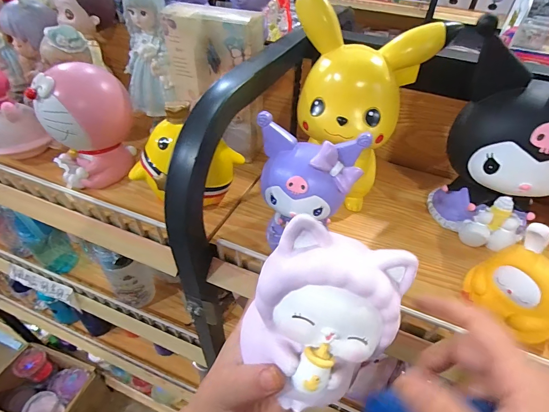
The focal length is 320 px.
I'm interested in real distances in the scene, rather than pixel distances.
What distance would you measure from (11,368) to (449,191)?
1.473 meters

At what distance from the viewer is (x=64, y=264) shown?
72.9 centimetres

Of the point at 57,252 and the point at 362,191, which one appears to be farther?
the point at 57,252

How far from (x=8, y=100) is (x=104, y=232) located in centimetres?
31.1

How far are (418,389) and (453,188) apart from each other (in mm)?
316

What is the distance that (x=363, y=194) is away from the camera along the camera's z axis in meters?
0.434

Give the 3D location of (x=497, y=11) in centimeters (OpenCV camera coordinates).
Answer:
(96.1, -83.4, 133.7)

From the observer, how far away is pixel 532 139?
0.301 meters

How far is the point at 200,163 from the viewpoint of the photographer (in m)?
0.311

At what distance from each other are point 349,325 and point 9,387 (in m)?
1.482

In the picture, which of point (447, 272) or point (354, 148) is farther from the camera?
point (447, 272)

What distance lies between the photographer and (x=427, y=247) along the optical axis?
39.5cm

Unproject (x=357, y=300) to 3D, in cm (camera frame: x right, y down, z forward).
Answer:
(5.0, 5.6, 18.8)

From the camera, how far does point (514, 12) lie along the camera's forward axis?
1175 millimetres

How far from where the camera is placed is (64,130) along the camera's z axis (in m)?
0.393

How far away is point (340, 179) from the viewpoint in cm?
30.8

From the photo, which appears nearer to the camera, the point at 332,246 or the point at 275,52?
the point at 332,246

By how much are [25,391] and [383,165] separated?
1477mm

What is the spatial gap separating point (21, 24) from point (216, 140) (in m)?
0.449

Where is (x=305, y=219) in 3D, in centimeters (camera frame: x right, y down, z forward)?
(2.0, 0.9, 19.8)

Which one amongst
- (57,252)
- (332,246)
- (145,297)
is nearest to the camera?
(332,246)

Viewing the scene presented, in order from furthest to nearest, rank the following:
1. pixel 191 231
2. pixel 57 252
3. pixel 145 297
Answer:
pixel 57 252 → pixel 145 297 → pixel 191 231

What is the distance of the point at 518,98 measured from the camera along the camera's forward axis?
314 mm
